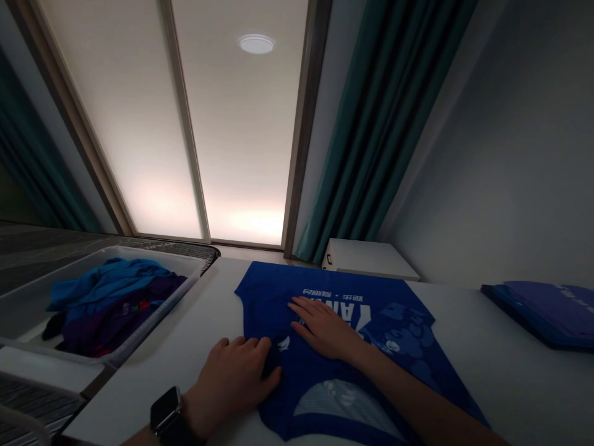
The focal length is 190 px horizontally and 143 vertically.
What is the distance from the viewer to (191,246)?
97.3cm

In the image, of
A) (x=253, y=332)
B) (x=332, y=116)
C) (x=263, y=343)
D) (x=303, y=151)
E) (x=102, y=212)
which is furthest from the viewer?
(x=102, y=212)

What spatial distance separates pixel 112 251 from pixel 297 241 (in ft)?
4.048

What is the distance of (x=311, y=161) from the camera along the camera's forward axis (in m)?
1.265

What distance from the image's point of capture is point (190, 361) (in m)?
0.295

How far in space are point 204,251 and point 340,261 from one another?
79.1 cm

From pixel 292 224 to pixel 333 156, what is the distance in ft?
2.342

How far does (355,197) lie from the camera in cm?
129.0

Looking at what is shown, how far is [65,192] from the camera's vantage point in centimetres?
150.7

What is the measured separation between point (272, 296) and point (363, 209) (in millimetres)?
1059

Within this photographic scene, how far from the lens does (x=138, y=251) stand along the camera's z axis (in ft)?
1.641

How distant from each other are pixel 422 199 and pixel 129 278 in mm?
1658

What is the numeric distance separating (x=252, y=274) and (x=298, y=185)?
3.370 ft

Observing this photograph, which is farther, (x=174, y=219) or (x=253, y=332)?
(x=174, y=219)

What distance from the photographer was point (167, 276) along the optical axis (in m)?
0.501

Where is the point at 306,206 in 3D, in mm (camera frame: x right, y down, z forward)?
(64, -159, 1426)

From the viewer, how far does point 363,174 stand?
1200 mm

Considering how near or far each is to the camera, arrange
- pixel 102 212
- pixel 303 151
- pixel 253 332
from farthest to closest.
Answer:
pixel 102 212 > pixel 303 151 > pixel 253 332

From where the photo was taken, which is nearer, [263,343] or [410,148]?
[263,343]

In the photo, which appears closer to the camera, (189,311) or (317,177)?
(189,311)

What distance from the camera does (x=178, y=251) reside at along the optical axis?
93.7cm

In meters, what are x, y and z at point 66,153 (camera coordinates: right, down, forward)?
(-1.850, -0.746, 1.352)

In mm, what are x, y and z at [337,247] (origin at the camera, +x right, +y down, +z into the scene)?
(264, 215, 1342)
